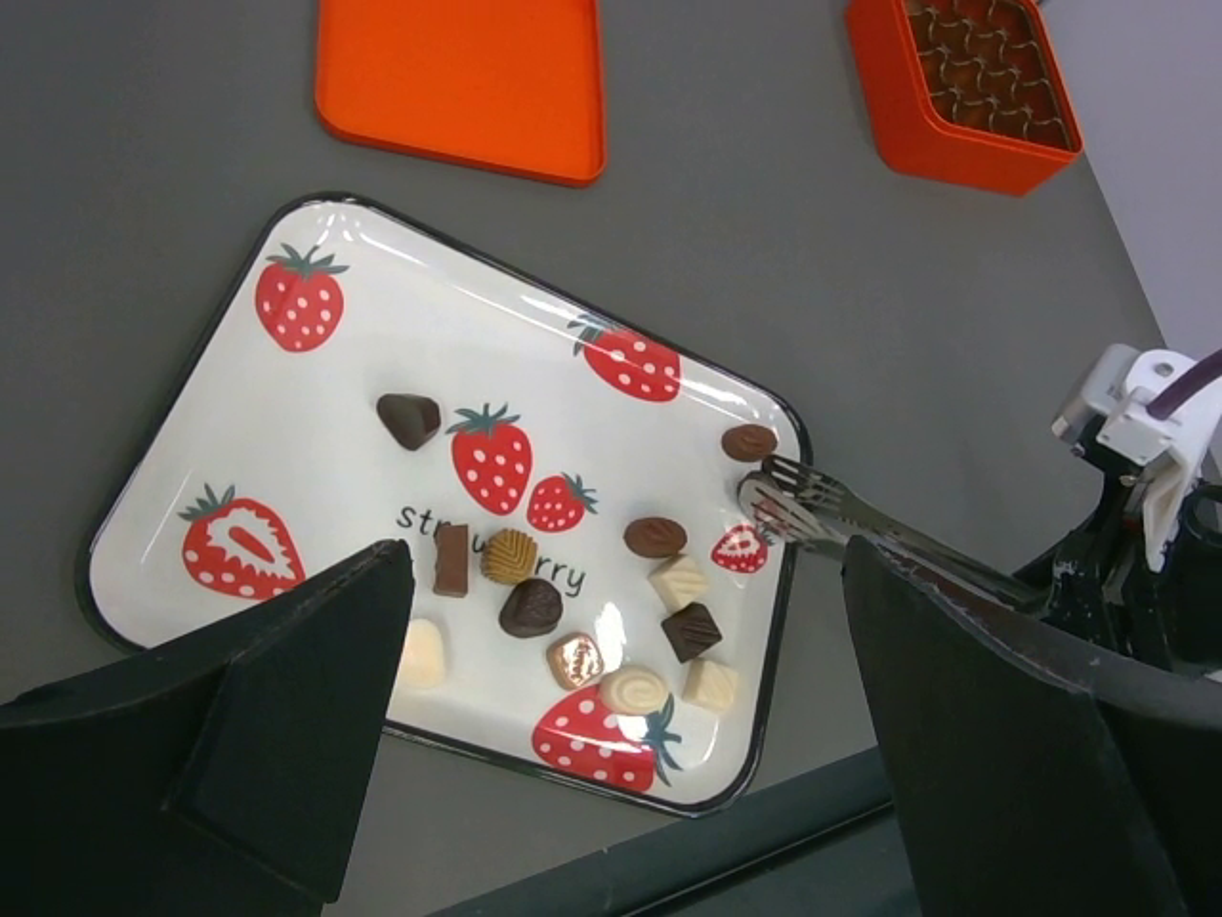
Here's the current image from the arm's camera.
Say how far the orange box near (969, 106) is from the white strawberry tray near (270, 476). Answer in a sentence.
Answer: The distance of the orange box near (969, 106) from the white strawberry tray near (270, 476) is about 24.4 in.
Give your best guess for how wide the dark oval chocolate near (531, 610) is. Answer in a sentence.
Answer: The dark oval chocolate near (531, 610) measures 1.1 in across.
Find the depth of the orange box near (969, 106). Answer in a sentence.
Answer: In camera coordinates, the orange box near (969, 106) has a depth of 24.8 in.
